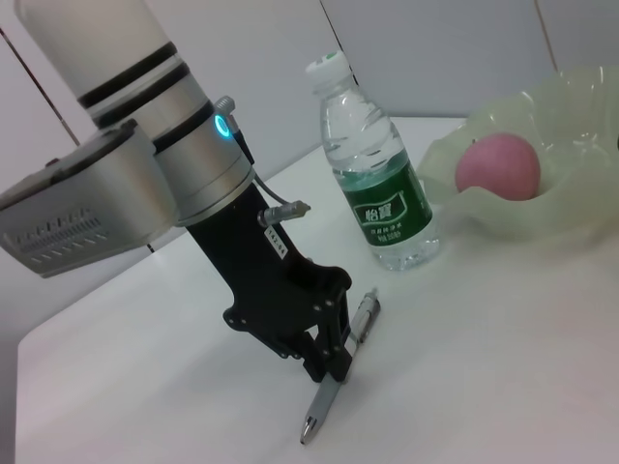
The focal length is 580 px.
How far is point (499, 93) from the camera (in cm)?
66.1
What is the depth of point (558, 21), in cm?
53.7
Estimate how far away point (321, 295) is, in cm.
34.3
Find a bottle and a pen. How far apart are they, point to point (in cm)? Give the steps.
Bottle: at (362, 142), depth ≈ 44.1 cm
Pen: at (366, 314), depth ≈ 44.1 cm
Difference across the image ≈ 13.0 cm
Depth difference = 44.1 − 44.1 = 0.0 cm
Distance = √(difference across the image² + depth difference²) = √(13.0² + 0.0²) = 13.0 cm
